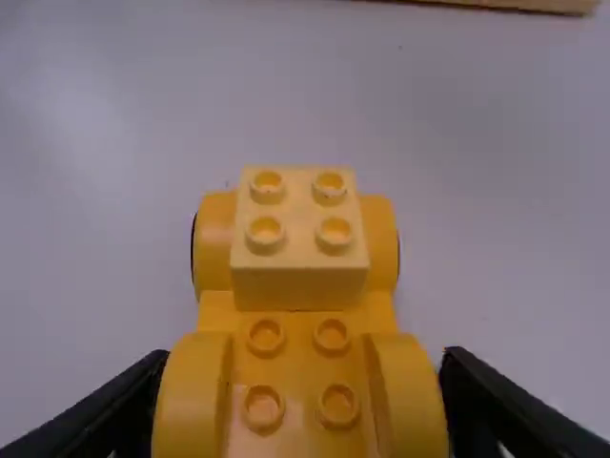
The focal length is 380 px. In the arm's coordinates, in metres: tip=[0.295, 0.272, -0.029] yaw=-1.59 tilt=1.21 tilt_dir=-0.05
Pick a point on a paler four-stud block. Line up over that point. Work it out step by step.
Paler four-stud block: pixel (300, 239)
Spot straight below the gripper: (308, 370)
Error right in the picture ≈ -0.003 m
Error up in the picture ≈ 0.021 m
Picture right, in the arm's axes = (cos(yaw), sin(yaw)) = (cos(-1.59), sin(-1.59)) = (-0.019, -1.000)
Picture up, in the arm's axes = (-sin(yaw), cos(yaw)) = (1.000, -0.019)
Move = error right × picture right + error up × picture up = -0.003 × (-0.019, -1.000) + 0.021 × (1.000, -0.019) = (0.021, 0.003) m
Goal = tip + move = (0.295, 0.272) + (0.021, 0.003) = (0.316, 0.275) m
Distance to move = √(0.021² + 0.003²) = 0.021 m
Lined up before moving (within 0.02 m)? 0.021 ≥ 0.02, so no
